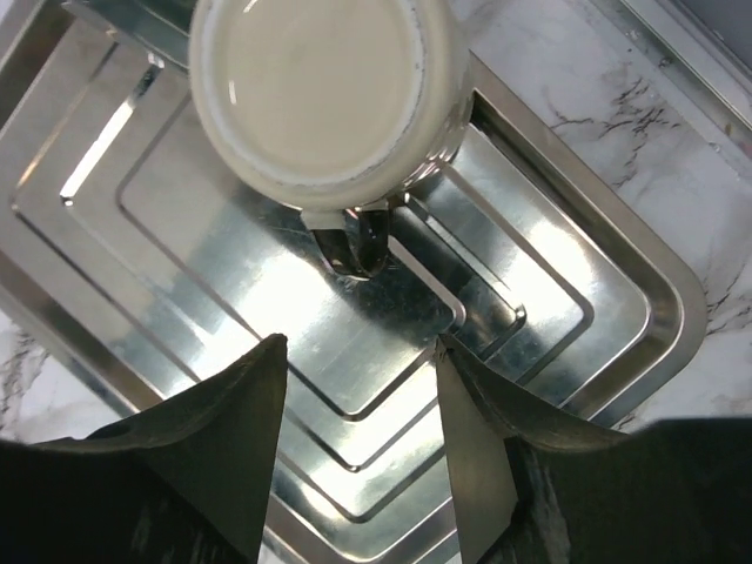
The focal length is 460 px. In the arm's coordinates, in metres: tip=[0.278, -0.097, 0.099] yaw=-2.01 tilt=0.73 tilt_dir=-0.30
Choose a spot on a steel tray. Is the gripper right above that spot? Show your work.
Steel tray: pixel (658, 295)
Where the gripper would land: (387, 297)
Error right in the image ~ 0.130 m
Error up in the image ~ 0.004 m
Image right, in the arm's axes = (cos(yaw), sin(yaw)) = (cos(-2.01), sin(-2.01)) = (-0.425, -0.905)
Image up, in the arm's axes = (-sin(yaw), cos(yaw)) = (0.905, -0.425)
Move = error right * image right + error up * image up = 0.130 * (-0.425, -0.905) + 0.004 * (0.905, -0.425) = (-0.052, -0.119) m
Goal = tip + move = (0.278, -0.097) + (-0.052, -0.119) = (0.226, -0.216) m
Distance to move = sqrt((-0.052)**2 + (-0.119)**2) = 0.130 m
Lined up (within 0.02 m)? 0.130 >= 0.02, so no
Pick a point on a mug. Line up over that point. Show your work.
Mug: pixel (311, 88)
Where the gripper would land: (387, 297)
Error right in the image ~ -0.013 m
Error up in the image ~ 0.079 m
Image right, in the arm's axes = (cos(yaw), sin(yaw)) = (cos(-2.01), sin(-2.01)) = (-0.425, -0.905)
Image up, in the arm's axes = (-sin(yaw), cos(yaw)) = (0.905, -0.425)
Move = error right * image right + error up * image up = -0.013 * (-0.425, -0.905) + 0.079 * (0.905, -0.425) = (0.077, -0.022) m
Goal = tip + move = (0.278, -0.097) + (0.077, -0.022) = (0.355, -0.119) m
Distance to move = sqrt(0.077**2 + (-0.022)**2) = 0.080 m
Lined up to begin with (within 0.02 m)? 0.080 >= 0.02, so no
